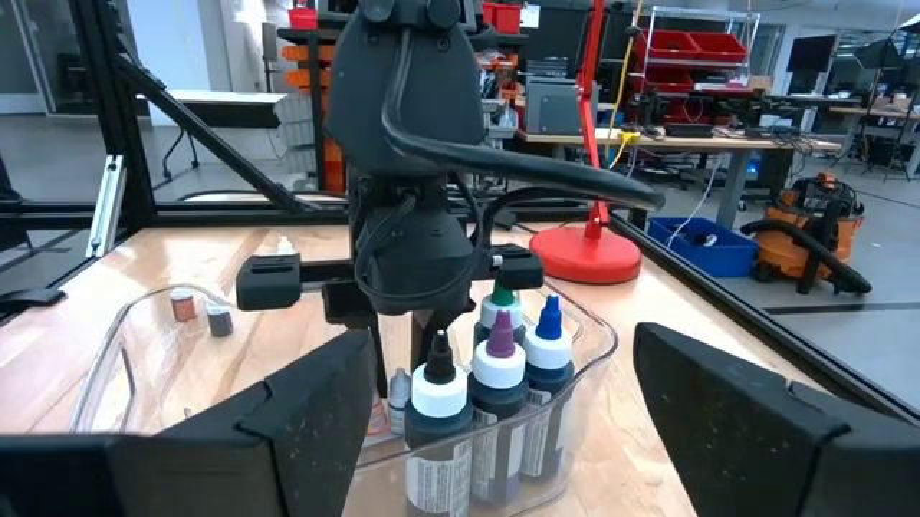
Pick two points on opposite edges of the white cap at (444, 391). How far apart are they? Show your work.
Real size: about 2.7 cm
Edge pixels: (411, 391), (466, 391)
Size in the image = 466 - 411 = 55 px
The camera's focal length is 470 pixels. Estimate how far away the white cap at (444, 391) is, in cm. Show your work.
Depth = focal length * real size / size in the image = 470 * 2.7 / 55 = 23.1 cm
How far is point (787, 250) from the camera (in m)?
2.49
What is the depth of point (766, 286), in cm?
258.0
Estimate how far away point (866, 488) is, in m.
0.05
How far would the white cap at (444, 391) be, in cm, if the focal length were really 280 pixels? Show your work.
Depth = focal length * real size / size in the image = 280 * 2.7 / 55 = 13.7 cm
